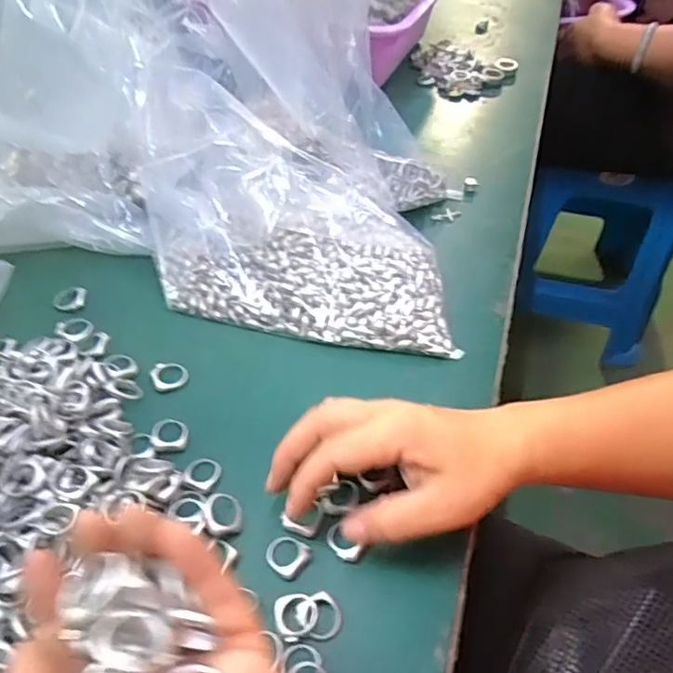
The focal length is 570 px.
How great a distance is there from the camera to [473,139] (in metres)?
0.589

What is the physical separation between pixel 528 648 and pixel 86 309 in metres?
0.394

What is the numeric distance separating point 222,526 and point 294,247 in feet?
0.754

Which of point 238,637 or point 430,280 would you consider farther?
point 430,280

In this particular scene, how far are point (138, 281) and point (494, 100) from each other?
434 mm

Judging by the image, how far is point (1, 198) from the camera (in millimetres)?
439

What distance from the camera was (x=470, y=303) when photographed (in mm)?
442

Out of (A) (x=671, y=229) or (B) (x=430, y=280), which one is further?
(A) (x=671, y=229)

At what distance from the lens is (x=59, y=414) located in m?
0.355

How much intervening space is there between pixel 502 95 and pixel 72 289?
491 millimetres

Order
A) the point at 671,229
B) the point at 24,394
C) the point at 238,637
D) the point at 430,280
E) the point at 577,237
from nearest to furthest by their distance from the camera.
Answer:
the point at 238,637, the point at 24,394, the point at 430,280, the point at 671,229, the point at 577,237

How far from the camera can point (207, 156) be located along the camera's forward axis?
434 millimetres

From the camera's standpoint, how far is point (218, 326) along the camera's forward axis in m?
0.433

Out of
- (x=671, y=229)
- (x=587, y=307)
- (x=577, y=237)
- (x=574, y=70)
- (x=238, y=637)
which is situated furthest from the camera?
(x=577, y=237)

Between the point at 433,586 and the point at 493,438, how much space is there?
8.9cm

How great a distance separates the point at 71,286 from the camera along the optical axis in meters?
0.454

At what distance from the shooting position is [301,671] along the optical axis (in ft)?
0.906

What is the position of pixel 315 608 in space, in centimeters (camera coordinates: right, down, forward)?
(-1.1, 13.9, 29.3)

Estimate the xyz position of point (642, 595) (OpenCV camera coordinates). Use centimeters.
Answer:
(18.6, 15.7, 34.6)

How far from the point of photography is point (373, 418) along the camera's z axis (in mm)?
302

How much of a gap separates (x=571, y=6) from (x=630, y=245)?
0.758m

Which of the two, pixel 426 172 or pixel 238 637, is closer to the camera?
pixel 238 637

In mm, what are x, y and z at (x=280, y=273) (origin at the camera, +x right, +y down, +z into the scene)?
(-44, -49, 444)
